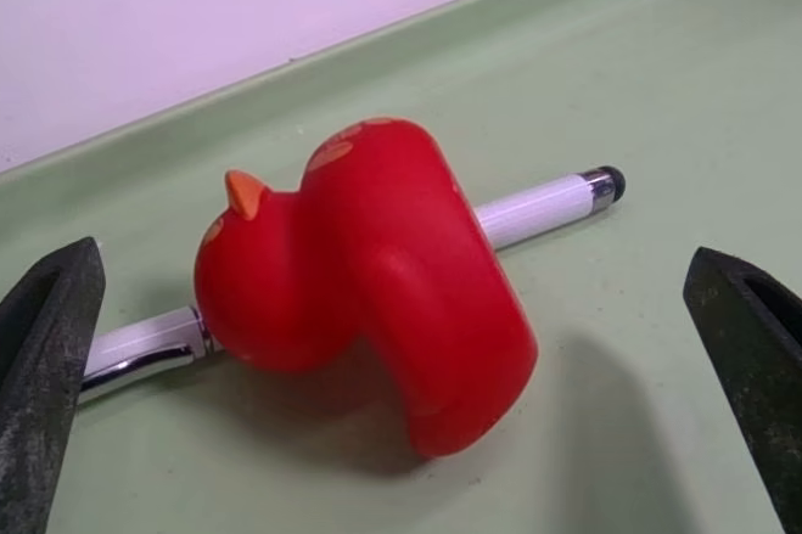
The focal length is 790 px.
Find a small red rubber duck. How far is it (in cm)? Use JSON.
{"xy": [346, 259], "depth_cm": 10.8}
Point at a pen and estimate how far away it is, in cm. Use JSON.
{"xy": [151, 347], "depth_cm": 13.0}
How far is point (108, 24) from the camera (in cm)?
20.7
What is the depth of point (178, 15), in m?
0.212
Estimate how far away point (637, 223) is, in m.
0.164
